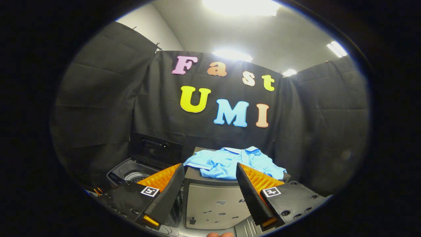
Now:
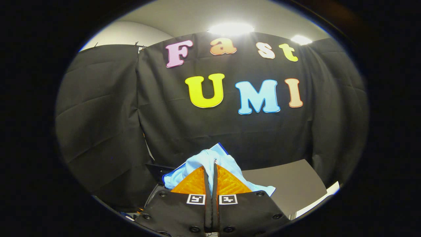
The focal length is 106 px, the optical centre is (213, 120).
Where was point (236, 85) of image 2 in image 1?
[217, 100]
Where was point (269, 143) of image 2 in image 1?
hidden
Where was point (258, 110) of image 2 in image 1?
[229, 123]
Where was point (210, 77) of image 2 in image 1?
[200, 89]
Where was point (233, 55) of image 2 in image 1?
[222, 77]
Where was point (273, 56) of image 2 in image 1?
[253, 84]
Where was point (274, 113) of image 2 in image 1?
[242, 127]
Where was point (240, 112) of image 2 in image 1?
[215, 121]
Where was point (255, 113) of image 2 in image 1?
[226, 124]
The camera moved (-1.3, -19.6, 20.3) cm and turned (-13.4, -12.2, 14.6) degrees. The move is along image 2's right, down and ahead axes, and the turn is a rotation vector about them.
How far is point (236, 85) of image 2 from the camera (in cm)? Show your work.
In image 1: (217, 100)
Lens distortion: too large to triangulate
Depth ≈ 77.8 cm
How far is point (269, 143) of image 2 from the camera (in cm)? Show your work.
In image 1: hidden, so can't triangulate
Depth ≈ 84.1 cm
